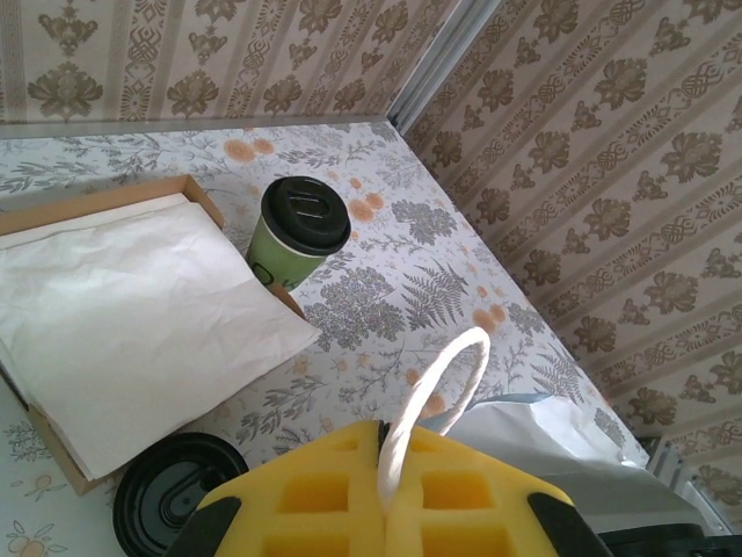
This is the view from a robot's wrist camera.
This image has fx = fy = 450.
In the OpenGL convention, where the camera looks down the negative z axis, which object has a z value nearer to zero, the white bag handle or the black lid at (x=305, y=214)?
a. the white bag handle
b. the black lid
a. the white bag handle
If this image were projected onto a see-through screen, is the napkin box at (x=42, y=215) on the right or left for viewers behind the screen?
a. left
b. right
b. right
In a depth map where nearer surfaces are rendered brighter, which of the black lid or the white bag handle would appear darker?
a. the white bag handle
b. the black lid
b. the black lid
